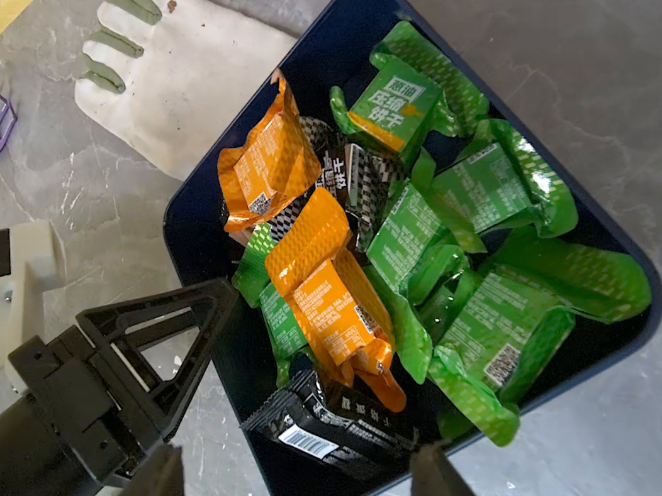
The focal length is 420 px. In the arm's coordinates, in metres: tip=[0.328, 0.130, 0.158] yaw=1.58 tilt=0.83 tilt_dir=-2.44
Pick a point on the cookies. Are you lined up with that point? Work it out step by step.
Cookies: at (410, 239)
Where the gripper would land, going straight down: (431, 383)
Gap right in the image ~ -0.006 m
Gap up in the image ~ 0.058 m
Image right, in the arm's axes = (cos(yaw), sin(yaw)) = (cos(1.58), sin(1.58)) = (-0.009, 1.000)
Image up, in the arm's axes = (-sin(yaw), cos(yaw)) = (-1.000, -0.009)
Move = gap right * image right + gap up * image up = -0.006 * (-0.009, 1.000) + 0.058 * (-1.000, -0.009) = (-0.058, -0.007) m
New position = tip + move = (0.328, 0.130) + (-0.058, -0.007) = (0.270, 0.123) m
Length of the move = sqrt((-0.058)**2 + (-0.007)**2) = 0.058 m
Lined up (within 0.02 m)? 0.058 >= 0.02, so no
